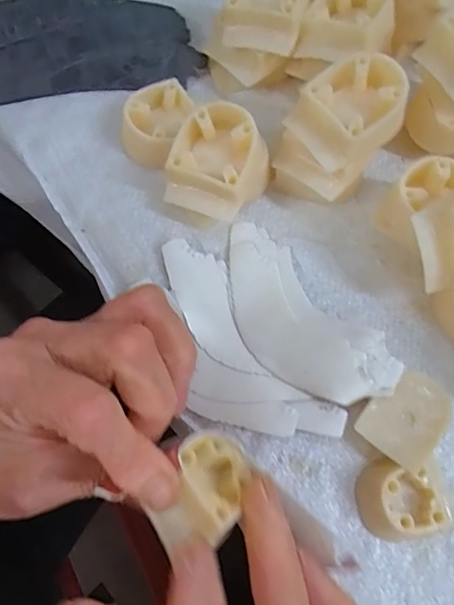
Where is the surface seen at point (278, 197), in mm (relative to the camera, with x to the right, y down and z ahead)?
(33, -67, 300)

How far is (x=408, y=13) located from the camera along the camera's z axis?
1.008ft

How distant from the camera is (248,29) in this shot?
0.947 ft

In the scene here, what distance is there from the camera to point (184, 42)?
329mm

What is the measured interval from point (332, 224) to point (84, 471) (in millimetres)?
203

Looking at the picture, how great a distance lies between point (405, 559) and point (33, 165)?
1.006ft

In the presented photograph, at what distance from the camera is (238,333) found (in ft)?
0.854

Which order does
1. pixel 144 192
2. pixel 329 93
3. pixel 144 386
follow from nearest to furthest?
pixel 144 386 < pixel 329 93 < pixel 144 192

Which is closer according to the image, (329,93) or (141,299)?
(141,299)

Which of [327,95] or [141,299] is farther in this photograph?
[327,95]

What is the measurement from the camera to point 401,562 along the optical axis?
0.232 meters

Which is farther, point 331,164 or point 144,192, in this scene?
point 144,192

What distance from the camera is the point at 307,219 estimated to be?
0.295 m

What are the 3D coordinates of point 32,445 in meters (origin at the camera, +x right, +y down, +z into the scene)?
(-0.068, 0.050, 0.164)

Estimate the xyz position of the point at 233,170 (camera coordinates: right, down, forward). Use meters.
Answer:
(0.003, -0.073, 0.260)

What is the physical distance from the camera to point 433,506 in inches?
8.92

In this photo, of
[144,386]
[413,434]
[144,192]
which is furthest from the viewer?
[144,192]

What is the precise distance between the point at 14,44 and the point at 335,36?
0.206 meters

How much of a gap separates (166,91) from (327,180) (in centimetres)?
12.2

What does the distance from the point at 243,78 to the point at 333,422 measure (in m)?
0.224

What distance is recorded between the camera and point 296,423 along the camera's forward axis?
0.242 meters

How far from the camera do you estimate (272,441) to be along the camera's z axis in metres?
0.249

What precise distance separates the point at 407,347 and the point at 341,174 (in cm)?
10.5
